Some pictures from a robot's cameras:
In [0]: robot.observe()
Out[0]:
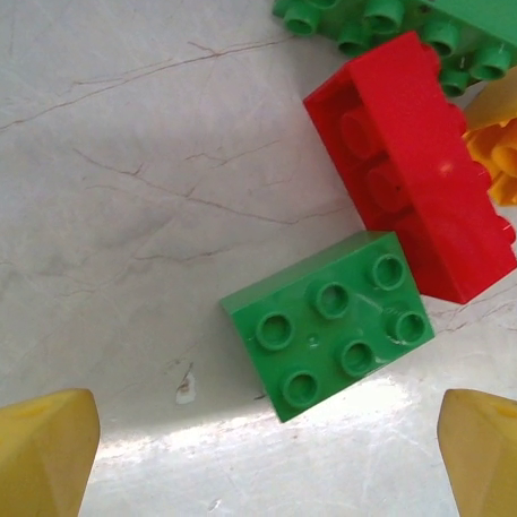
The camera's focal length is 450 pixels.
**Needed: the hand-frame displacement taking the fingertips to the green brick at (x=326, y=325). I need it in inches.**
0.6 inches right, 0.2 inches up, 0.9 inches forward

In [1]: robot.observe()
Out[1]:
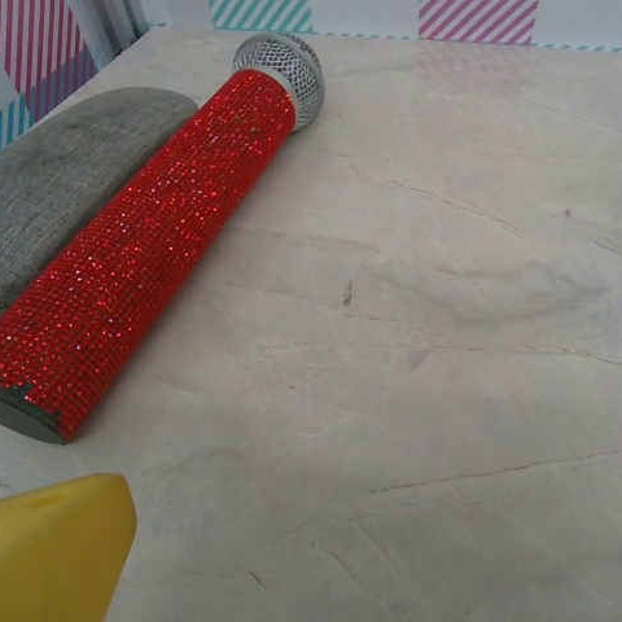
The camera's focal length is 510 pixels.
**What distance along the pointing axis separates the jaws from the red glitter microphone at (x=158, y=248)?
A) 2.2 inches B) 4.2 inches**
B)

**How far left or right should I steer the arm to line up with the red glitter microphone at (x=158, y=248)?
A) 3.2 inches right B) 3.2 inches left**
B)

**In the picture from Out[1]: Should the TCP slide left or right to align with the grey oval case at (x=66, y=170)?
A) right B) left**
B)

